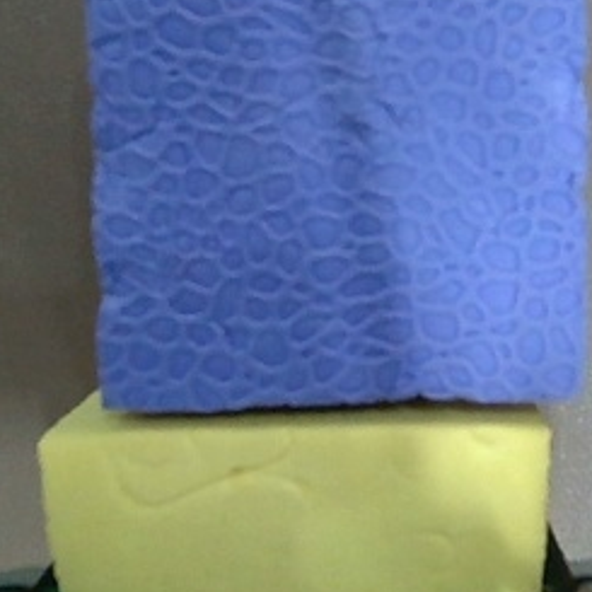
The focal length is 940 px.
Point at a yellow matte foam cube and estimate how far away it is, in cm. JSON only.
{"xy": [279, 573], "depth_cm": 10.9}
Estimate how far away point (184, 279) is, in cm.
11.4
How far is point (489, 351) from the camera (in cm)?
11.2
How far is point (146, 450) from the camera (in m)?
0.108
